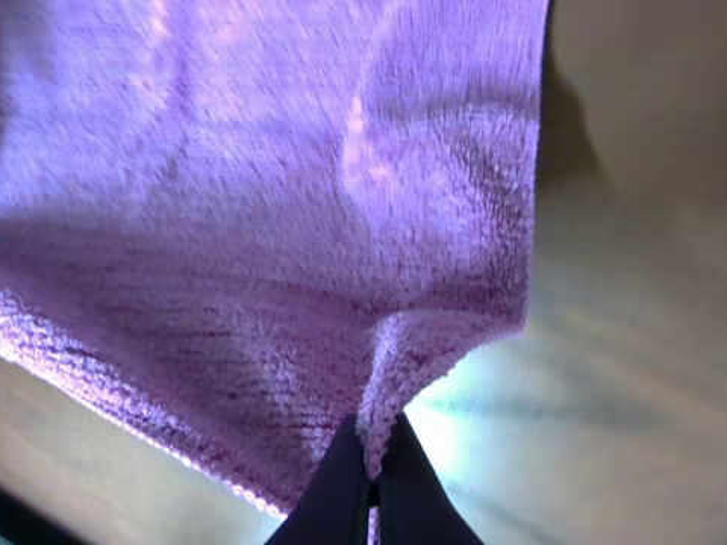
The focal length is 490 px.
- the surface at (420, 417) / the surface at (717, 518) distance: 4 inches
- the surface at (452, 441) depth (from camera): 7 inches
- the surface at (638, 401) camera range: 6 inches
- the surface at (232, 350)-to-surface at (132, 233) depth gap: 1 inch
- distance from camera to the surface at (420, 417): 8 inches
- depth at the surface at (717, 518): 6 inches
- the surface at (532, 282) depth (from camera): 7 inches
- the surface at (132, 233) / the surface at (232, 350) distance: 3 inches
